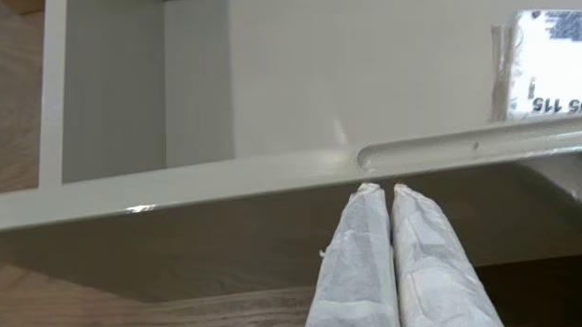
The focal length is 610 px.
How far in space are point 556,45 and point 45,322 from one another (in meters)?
0.84

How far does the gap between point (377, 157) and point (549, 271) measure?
56.1cm

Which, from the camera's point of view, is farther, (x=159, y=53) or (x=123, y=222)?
(x=159, y=53)

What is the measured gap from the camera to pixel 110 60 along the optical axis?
0.52 meters

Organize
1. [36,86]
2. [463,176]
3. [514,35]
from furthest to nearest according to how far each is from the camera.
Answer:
[36,86] > [514,35] > [463,176]

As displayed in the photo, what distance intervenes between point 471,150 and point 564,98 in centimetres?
20.5

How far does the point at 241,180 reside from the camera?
0.964ft

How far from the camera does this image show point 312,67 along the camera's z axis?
0.53 m

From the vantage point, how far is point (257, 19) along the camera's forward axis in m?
0.56

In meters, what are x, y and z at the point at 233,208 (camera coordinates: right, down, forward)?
(-0.029, 0.024, 0.309)

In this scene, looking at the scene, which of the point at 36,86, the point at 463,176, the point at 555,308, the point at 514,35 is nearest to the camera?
the point at 463,176

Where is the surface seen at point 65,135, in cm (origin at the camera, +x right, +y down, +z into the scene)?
(-16.7, -2.0, 46.8)

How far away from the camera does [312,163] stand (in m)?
0.29

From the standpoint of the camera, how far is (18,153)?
3.497 ft

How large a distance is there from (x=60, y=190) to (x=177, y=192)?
0.06m

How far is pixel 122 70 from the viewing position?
0.53m

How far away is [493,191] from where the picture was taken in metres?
0.30

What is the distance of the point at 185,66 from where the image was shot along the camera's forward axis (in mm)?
557

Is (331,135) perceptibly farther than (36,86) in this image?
No

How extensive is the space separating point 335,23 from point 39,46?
77.5 centimetres

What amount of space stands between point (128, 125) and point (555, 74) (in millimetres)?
340

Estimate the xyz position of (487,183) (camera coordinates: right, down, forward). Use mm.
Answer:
(97, 10, 294)

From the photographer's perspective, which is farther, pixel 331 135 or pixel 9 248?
pixel 331 135
